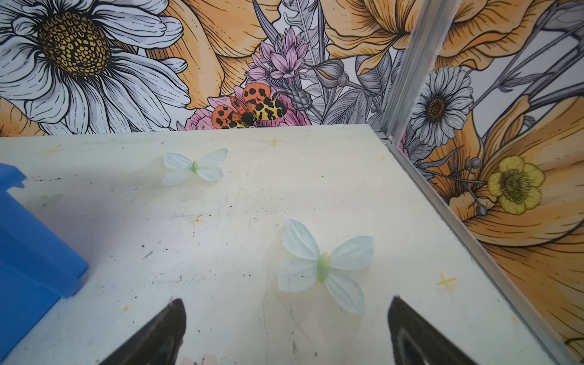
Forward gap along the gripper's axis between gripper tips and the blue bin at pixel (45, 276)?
Approx. 2.1 in.
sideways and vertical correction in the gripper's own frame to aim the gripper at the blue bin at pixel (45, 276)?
7.8 in to the left and 1.8 in down.
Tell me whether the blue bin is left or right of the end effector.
Left.
